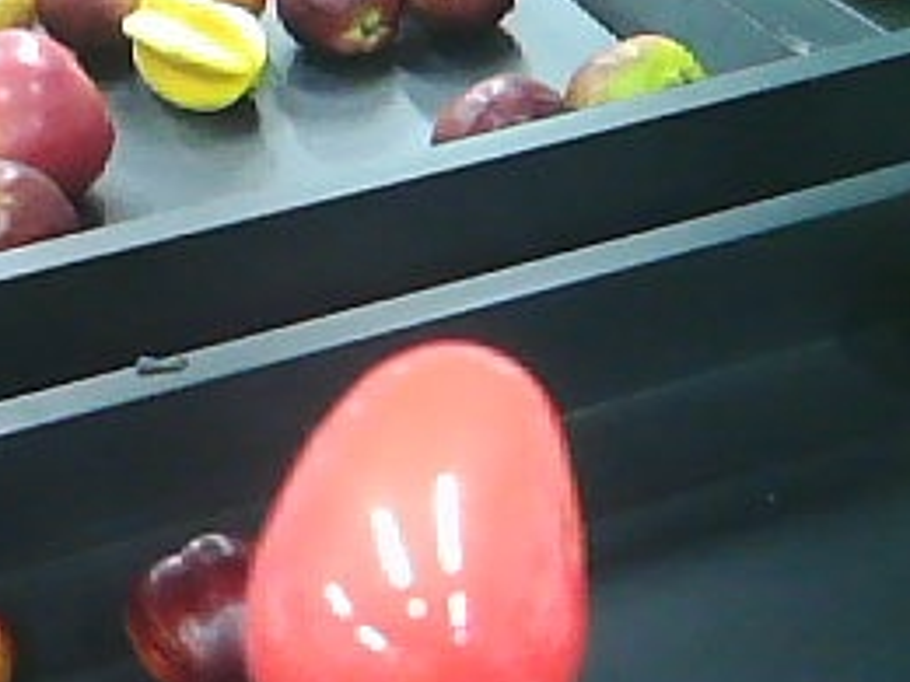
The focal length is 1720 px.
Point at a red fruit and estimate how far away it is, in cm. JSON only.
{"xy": [421, 564], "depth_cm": 12.8}
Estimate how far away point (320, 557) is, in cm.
12.9
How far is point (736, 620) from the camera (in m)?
0.662
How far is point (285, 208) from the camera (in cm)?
80.7
